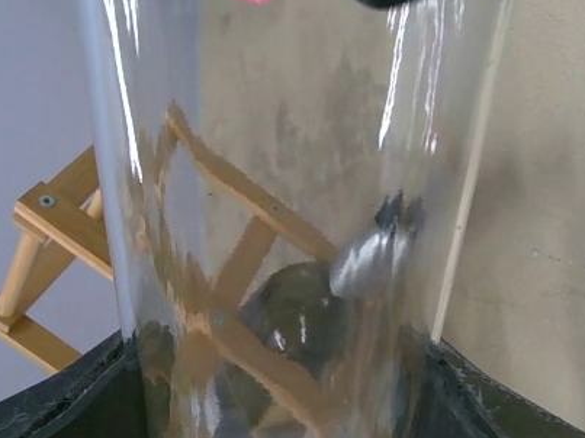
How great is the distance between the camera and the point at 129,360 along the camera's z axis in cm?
12.3

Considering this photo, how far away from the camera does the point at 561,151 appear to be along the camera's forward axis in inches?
13.30

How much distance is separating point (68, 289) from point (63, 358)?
9.31 inches

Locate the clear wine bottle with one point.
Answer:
(299, 176)

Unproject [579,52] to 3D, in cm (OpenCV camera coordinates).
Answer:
(15.4, -8.9, 33.1)

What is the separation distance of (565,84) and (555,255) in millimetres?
94

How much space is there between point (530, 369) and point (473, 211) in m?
0.100

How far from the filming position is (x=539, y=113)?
349 mm

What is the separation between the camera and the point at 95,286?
63.9cm

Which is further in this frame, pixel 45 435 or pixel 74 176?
pixel 74 176

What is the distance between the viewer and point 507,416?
0.294 feet

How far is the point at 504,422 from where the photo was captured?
0.087 m

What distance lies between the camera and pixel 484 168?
37.9 cm

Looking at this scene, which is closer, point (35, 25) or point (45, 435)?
point (45, 435)

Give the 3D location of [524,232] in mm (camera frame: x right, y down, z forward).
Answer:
(134, 8, 355)

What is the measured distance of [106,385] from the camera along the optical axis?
10.8cm

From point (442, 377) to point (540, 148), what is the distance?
0.271 meters
